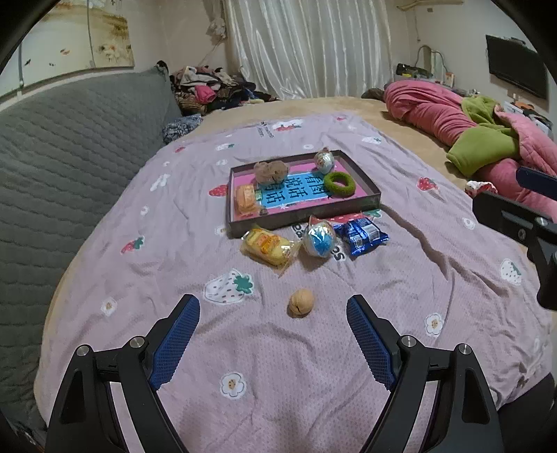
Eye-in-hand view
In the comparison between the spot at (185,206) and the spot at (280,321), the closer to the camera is the spot at (280,321).
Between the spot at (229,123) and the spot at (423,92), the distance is 1.045 m.
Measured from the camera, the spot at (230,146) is 0.725 m away.
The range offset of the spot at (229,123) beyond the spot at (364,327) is 0.991 m.
